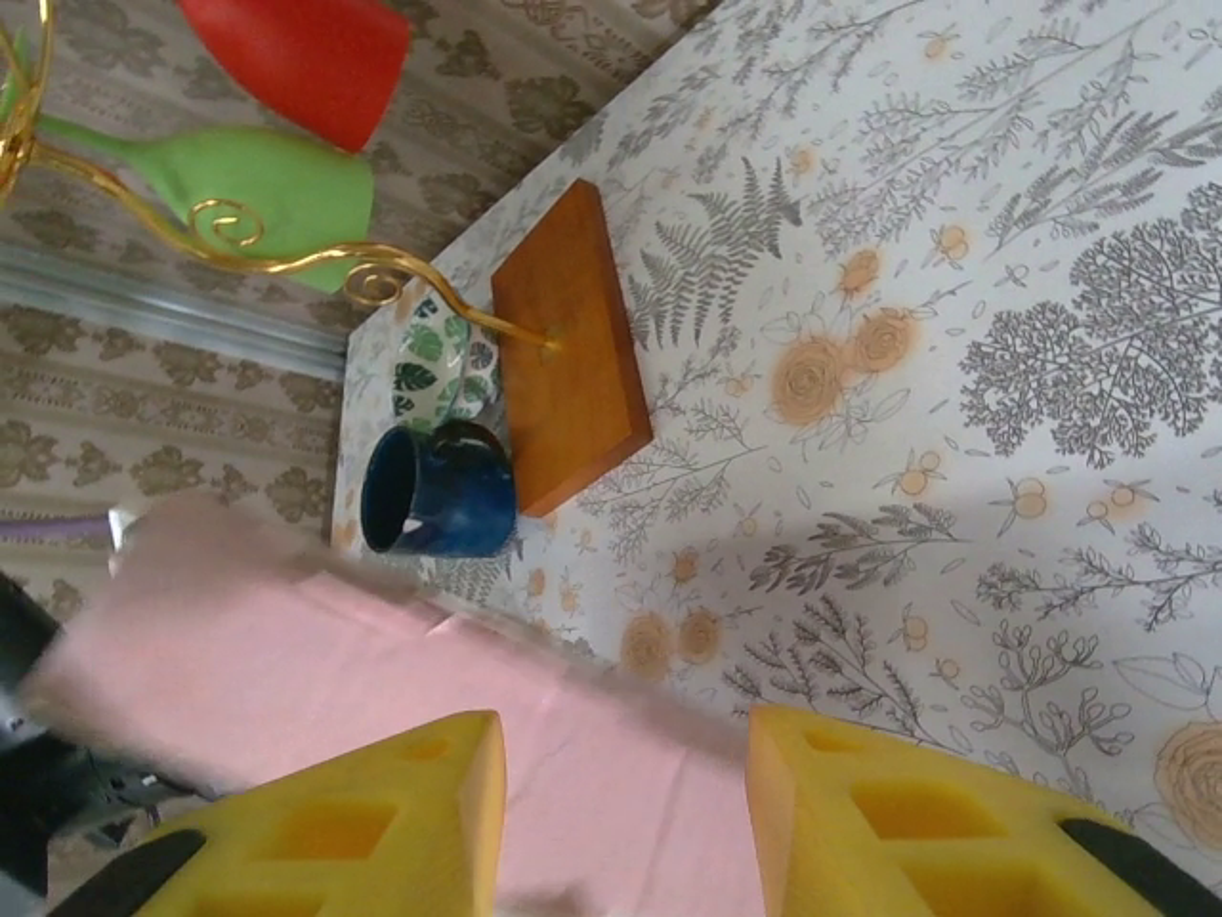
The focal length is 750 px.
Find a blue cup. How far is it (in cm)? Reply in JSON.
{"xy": [440, 497], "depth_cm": 49.3}
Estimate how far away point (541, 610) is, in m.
0.500
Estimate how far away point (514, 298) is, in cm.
56.5
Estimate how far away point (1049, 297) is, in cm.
28.5
